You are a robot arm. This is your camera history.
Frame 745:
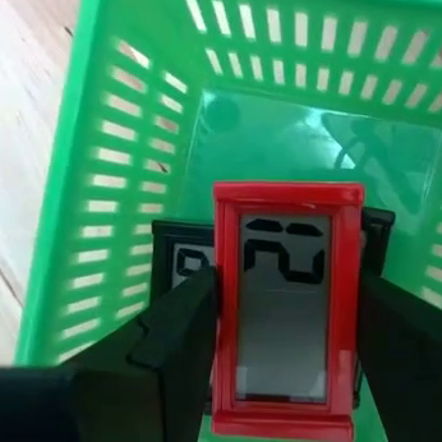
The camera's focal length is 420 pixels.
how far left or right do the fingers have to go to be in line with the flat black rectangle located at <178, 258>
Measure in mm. Left: 32 mm.
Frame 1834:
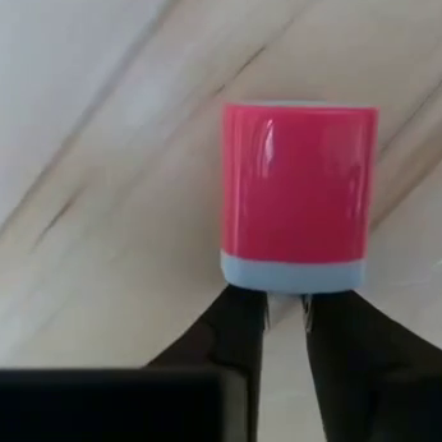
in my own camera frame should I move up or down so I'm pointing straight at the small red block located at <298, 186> Up.
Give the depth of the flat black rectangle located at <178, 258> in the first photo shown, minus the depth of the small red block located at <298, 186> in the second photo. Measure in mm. 56 mm.
